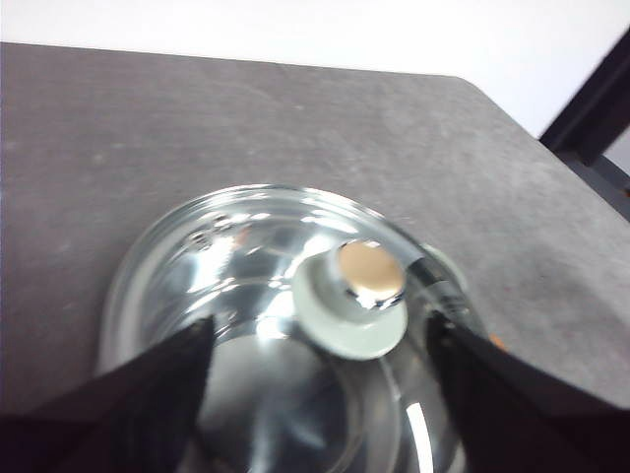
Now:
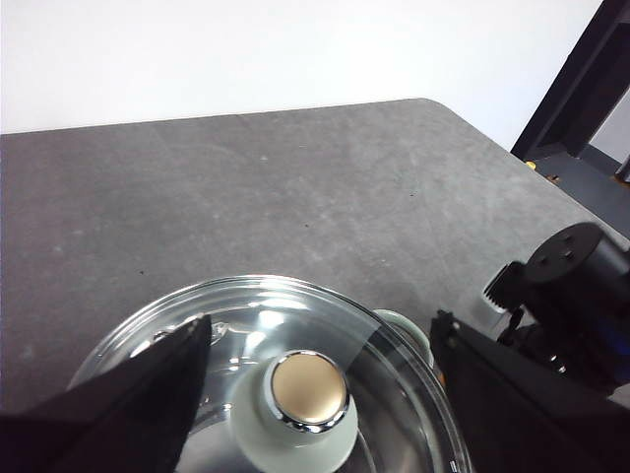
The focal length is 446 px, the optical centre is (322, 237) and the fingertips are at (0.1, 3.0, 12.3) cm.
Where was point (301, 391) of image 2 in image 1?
[364, 270]
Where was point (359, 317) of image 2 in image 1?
[402, 246]
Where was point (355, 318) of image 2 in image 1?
[398, 246]
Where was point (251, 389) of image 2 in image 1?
[311, 271]
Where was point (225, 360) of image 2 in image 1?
[256, 277]
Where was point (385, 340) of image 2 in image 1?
[425, 272]
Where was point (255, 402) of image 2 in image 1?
[315, 284]
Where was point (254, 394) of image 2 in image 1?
[314, 276]
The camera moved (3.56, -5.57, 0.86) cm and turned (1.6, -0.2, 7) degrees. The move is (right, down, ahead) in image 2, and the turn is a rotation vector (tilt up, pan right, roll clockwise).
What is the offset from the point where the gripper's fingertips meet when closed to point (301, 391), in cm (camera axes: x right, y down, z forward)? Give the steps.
In image 1: (364, 270)
Lens distortion: small
With the camera's turn undone = (364, 270) rotated by (-1.6, 0.2, -7) degrees = (370, 277)
Parallax in y = 277 − 391 = -114 px
Pixels from centre = 277 − 237 = 40 px
Depth = (focal length × move down − pixels from centre × move ahead) ÷ parallax = (446 × (-5.57) − 40 × 0.86) ÷ (-114) = (-2484.22 − 34.4) ÷ (-114) = -2518.62 ÷ (-114) = 22.1 cm
Right of the camera = (x − centre x) × depth ÷ focal length = (301 − 322) × 22.1 ÷ 446 = -1.0 cm
Down from the camera = (y − centre y) × depth ÷ focal length = (391 − 237) × 22.1 ÷ 446 = 7.6 cm
Offset = (right, down, depth) − fingertips = (-1.0, 7.6, 22.1) − (0.1, 3.0, 12.3) = (-1.1, 4.6, 9.8) cm
Between the fingers? no
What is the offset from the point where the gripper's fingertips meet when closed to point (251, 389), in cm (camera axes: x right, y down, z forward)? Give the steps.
In image 1: (311, 271)
Lens distortion: small
With the camera's turn undone = (311, 271) rotated by (-1.6, 0.2, -7) degrees = (318, 285)
Parallax in y = 285 − 389 = -104 px
Pixels from centre = 285 − 237 = 48 px
Depth = (focal length × move down − pixels from centre × move ahead) ÷ parallax = (446 × (-5.57) − 48 × 0.86) ÷ (-104) = (-2484.22 − 41.28) ÷ (-104) = -2525.5 ÷ (-104) = 24.3 cm
Right of the camera = (x − centre x) × depth ÷ focal length = (251 − 322) × 24.3 ÷ 446 = -3.9 cm
Down from the camera = (y − centre y) × depth ÷ focal length = (389 − 237) × 24.3 ÷ 446 = 8.3 cm
Offset = (right, down, depth) − fingertips = (-3.9, 8.3, 24.3) − (0.1, 3.0, 12.3) = (-4.0, 5.3, 12.0) cm
Between the fingers? no
